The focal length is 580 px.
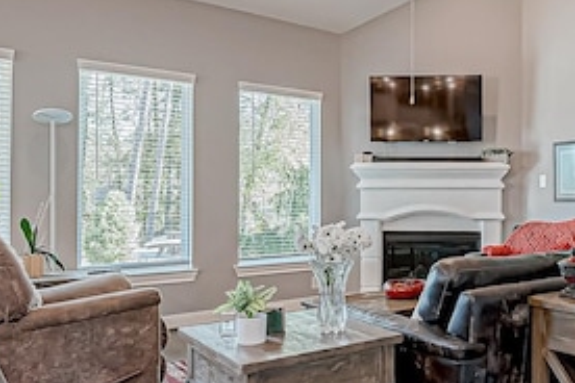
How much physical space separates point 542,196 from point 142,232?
12.7 feet

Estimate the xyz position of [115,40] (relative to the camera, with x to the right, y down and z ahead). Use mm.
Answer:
(-1411, -1311, 5513)

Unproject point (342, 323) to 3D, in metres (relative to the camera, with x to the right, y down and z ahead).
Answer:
(0.24, 0.54, 2.39)

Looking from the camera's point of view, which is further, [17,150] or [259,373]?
[17,150]

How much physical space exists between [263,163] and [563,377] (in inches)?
175

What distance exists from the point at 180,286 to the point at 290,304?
3.87 feet

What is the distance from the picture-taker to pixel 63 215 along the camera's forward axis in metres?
5.27

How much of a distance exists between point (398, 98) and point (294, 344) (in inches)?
169

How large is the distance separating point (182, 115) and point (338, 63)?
1.94 m

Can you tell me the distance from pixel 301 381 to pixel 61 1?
14.1 ft

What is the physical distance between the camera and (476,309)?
2222 mm

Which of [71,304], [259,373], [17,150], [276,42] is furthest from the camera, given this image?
[276,42]

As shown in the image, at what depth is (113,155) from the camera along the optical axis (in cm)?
555

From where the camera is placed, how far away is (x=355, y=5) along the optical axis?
242 inches

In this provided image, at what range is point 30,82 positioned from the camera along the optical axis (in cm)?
517

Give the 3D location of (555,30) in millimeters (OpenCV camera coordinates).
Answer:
(2728, -1653, 5507)

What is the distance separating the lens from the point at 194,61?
19.2ft

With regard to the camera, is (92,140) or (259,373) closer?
(259,373)

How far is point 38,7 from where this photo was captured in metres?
5.21

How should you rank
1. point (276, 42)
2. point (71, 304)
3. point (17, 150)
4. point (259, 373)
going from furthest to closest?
point (276, 42)
point (17, 150)
point (71, 304)
point (259, 373)

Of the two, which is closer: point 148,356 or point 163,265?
point 148,356

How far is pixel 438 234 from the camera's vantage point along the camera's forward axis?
5.99 m

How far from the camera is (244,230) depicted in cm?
619
